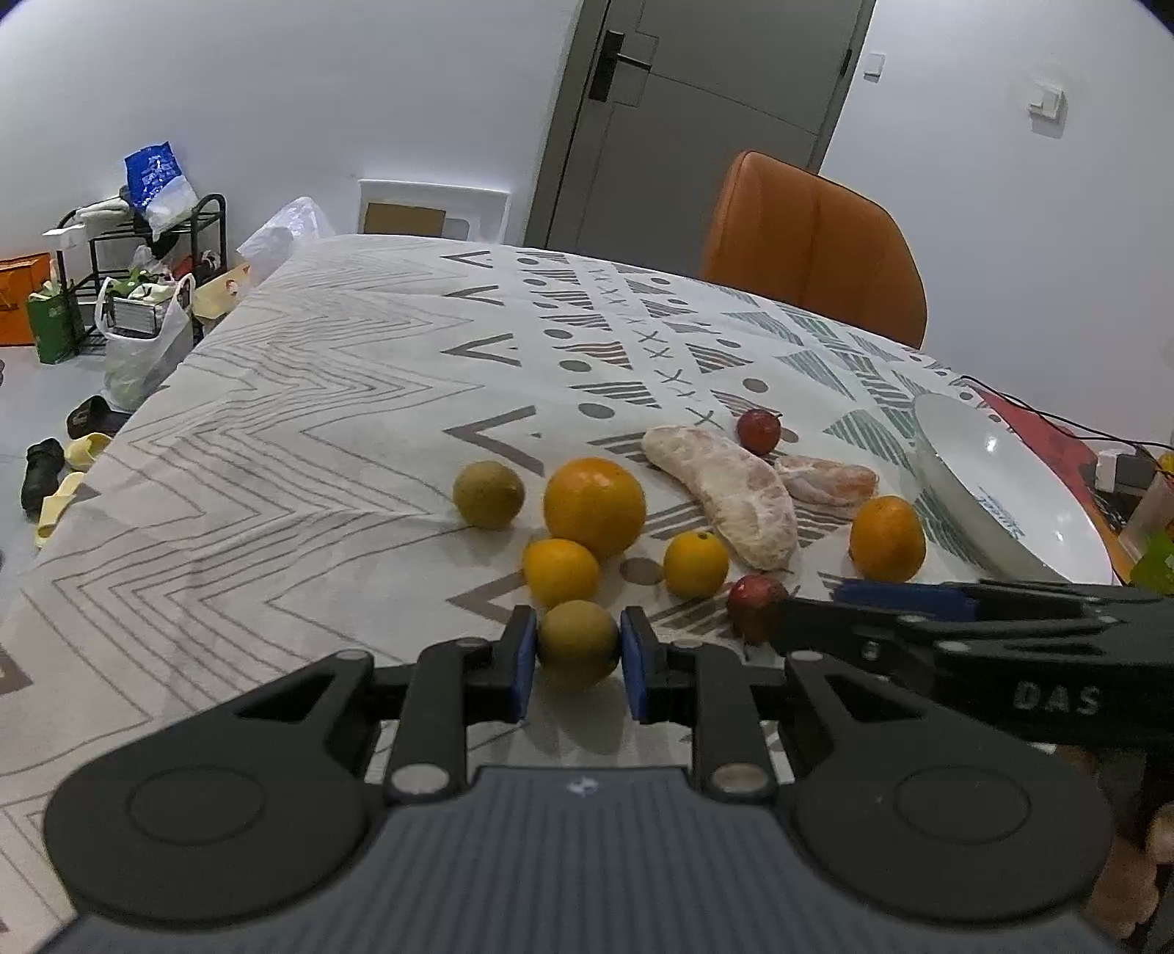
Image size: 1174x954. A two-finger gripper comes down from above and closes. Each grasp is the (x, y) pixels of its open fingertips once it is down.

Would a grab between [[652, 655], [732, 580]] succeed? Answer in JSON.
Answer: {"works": false, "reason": "slips"}

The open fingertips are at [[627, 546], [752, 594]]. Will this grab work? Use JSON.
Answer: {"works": false, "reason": "blocked"}

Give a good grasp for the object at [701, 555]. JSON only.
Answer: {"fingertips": [[682, 518], [703, 630]]}

